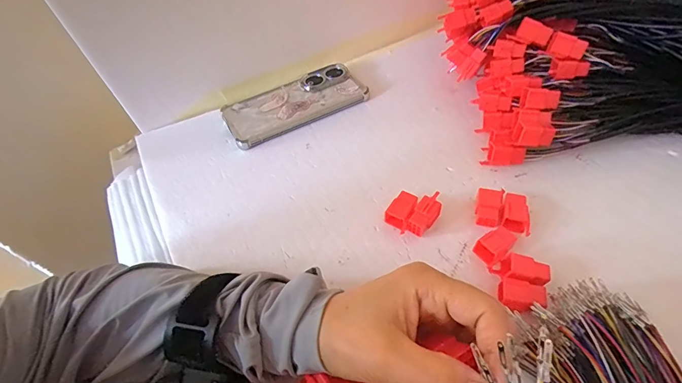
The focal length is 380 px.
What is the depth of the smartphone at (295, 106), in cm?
44.7
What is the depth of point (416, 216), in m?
0.32
